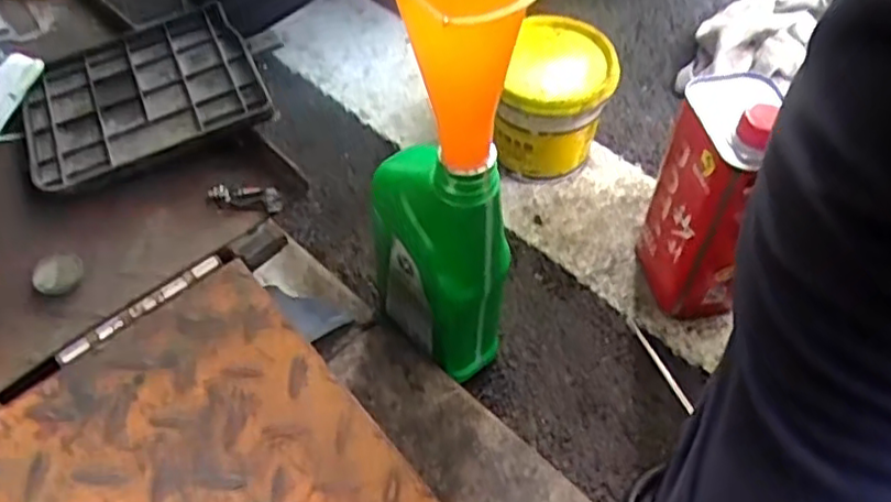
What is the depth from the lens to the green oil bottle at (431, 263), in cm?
54.3
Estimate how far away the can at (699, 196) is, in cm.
59.3
